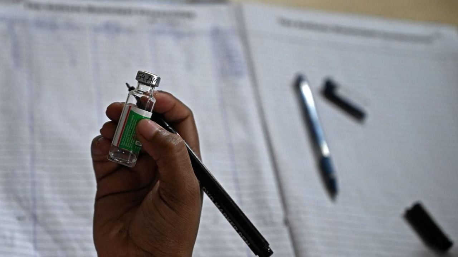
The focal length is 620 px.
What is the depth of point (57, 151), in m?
0.48
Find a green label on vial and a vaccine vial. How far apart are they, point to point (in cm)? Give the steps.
Green label on vial: at (130, 128), depth ~ 38.6 cm
Vaccine vial: at (132, 118), depth ~ 38.4 cm
Difference in the image plane ~ 0.7 cm
Depth difference = 38.6 - 38.4 = 0.2 cm
Total distance = sqrt(difference in the image plane**2 + depth difference**2) = sqrt(0.7**2 + 0.2**2) = 0.7 cm
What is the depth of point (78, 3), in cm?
55.5
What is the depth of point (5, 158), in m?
0.47
